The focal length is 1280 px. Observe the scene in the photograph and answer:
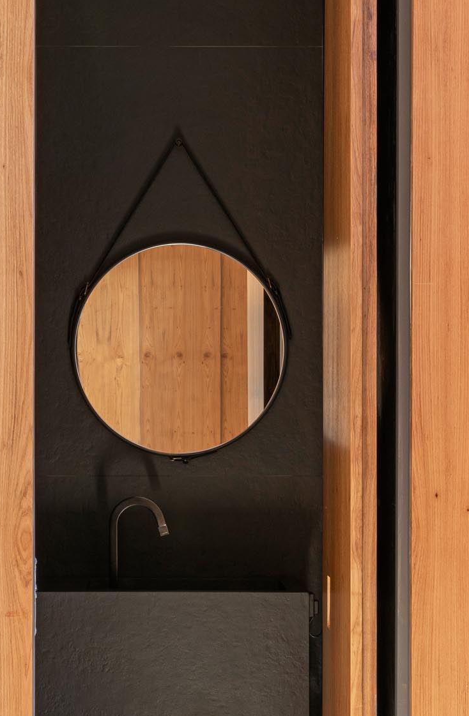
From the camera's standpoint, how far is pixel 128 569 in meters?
3.60

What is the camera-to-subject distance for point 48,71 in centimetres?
365

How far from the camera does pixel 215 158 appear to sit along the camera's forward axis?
3665 millimetres

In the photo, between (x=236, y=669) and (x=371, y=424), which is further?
(x=236, y=669)

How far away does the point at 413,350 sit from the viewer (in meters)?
2.52

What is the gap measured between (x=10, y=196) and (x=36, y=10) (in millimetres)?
956

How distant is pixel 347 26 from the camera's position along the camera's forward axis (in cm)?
262

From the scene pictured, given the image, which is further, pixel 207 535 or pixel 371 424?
pixel 207 535

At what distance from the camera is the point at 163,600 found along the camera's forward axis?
329 centimetres

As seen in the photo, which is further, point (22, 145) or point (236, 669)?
point (236, 669)

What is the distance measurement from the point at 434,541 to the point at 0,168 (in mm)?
1106

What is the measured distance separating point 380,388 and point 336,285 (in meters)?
0.26

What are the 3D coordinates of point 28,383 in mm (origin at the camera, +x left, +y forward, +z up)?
(399, 2455, -49)

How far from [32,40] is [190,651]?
5.30 feet

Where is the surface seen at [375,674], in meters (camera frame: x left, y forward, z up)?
(-0.27, 2.49, -0.61)

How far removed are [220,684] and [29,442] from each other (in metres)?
1.16

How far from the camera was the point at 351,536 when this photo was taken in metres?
2.49

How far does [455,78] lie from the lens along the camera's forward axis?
8.35 feet

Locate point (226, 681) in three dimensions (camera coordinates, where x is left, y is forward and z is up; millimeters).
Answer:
(21, 3300, -840)

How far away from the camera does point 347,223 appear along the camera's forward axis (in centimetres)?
258

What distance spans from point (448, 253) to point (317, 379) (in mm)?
1219
